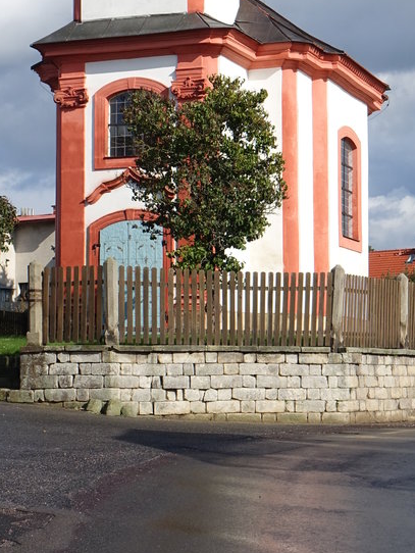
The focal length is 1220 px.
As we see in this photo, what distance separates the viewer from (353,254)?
1302 inches

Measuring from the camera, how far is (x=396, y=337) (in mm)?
24979

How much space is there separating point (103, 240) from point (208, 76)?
461 centimetres

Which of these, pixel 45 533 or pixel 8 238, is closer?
pixel 45 533

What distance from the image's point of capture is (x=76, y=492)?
435 inches

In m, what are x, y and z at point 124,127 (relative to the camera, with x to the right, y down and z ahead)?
(-1.98, -3.58, 29.15)

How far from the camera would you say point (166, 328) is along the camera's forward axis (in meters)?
21.2

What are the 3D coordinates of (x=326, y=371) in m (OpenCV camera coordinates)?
(2.15, 1.71, 22.27)

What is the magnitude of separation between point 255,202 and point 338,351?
10.4ft

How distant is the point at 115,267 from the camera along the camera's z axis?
70.1 feet

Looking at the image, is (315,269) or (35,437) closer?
(35,437)

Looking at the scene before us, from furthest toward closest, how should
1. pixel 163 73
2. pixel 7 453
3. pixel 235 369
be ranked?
pixel 163 73 → pixel 235 369 → pixel 7 453

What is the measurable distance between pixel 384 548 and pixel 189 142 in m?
14.9

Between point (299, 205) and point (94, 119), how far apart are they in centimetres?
538

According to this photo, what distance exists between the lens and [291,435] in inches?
753

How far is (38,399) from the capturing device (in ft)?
68.8

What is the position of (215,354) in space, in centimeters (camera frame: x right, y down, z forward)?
(14, 135, 2133)

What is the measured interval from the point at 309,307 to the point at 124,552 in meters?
14.5

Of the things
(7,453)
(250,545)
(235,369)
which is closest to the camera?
(250,545)

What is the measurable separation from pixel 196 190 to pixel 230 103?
69.9 inches

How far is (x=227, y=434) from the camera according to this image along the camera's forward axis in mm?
18338

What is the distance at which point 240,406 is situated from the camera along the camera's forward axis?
21.5 meters
